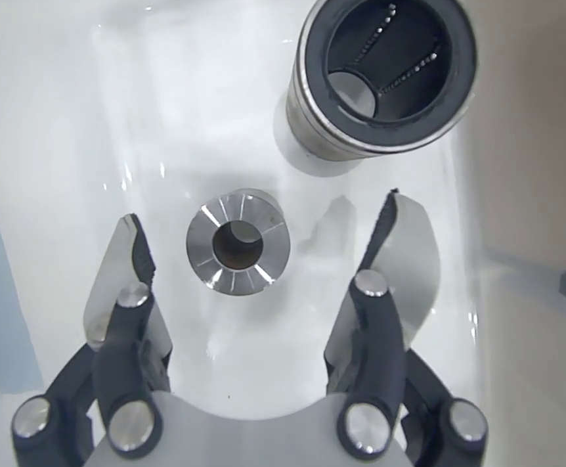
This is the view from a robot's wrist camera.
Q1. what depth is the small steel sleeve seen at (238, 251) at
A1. around 11.5cm

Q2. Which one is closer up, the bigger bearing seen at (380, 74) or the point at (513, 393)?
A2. the bigger bearing seen at (380, 74)

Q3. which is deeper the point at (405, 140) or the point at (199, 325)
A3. the point at (199, 325)

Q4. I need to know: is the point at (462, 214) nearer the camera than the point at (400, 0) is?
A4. no

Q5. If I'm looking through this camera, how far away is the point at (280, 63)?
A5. around 14.7cm

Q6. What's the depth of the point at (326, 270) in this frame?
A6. around 16.8cm

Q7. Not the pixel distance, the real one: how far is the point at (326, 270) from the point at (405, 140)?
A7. around 9.3cm

